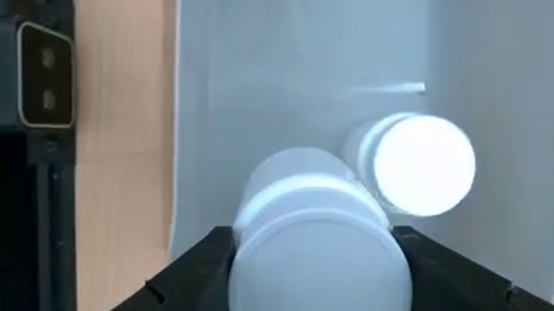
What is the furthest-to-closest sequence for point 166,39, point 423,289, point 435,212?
point 166,39 > point 435,212 > point 423,289

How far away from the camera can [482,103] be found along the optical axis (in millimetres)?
237

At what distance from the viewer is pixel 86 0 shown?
0.229 m

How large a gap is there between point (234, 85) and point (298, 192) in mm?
143

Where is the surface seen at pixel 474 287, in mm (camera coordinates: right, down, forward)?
(31, 20, 73)

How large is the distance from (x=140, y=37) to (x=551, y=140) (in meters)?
0.212

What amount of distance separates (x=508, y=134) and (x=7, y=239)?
25.9cm

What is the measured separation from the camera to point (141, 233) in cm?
23.7

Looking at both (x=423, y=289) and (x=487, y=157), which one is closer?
(x=423, y=289)

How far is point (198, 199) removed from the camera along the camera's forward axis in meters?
0.236

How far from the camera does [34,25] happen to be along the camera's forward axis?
0.189 meters

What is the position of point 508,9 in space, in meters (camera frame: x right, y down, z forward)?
(0.113, -0.072, 0.234)

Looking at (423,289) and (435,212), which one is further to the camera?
(435,212)

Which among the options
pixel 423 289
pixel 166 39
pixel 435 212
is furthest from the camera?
pixel 166 39

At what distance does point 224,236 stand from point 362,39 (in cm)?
16.3

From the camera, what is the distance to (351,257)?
9.0 cm

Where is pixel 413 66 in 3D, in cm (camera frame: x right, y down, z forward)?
(6.7, -4.4, 23.5)

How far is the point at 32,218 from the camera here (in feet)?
0.768

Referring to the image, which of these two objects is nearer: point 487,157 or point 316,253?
point 316,253

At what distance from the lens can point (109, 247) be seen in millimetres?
237

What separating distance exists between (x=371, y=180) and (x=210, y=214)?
0.324 ft

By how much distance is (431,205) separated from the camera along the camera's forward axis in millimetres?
166

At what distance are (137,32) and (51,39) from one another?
0.042 meters
